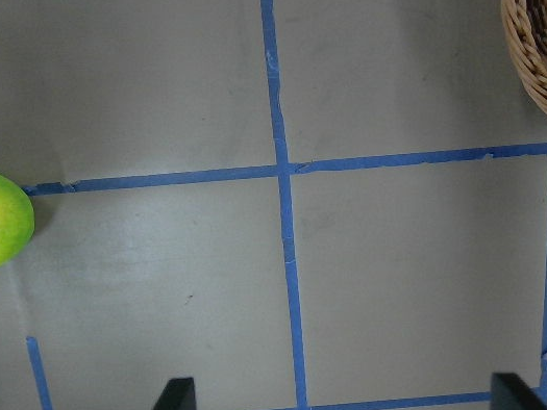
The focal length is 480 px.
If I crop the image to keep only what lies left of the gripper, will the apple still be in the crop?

Yes.

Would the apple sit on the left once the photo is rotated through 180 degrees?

No.

